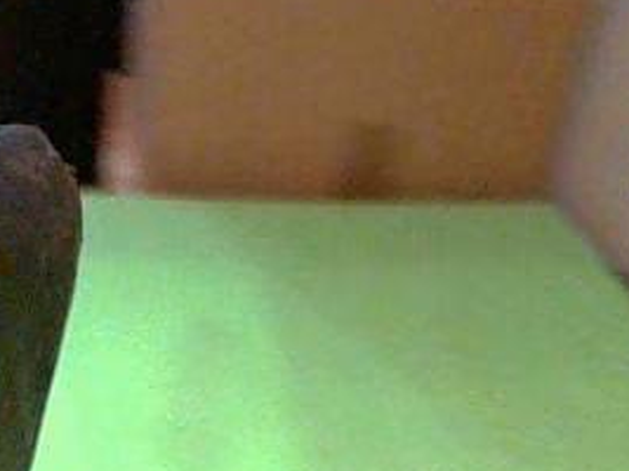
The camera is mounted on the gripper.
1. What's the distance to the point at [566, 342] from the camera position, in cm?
It's roughly 56.8 cm from the lens.
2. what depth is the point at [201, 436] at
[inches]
I'd say 18.0 in.
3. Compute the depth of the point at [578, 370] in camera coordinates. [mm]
Depth: 547 mm.
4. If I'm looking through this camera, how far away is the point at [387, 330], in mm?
Maybe 553 mm.
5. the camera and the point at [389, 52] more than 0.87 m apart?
nope
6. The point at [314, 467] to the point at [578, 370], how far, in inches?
Around 7.0 in.
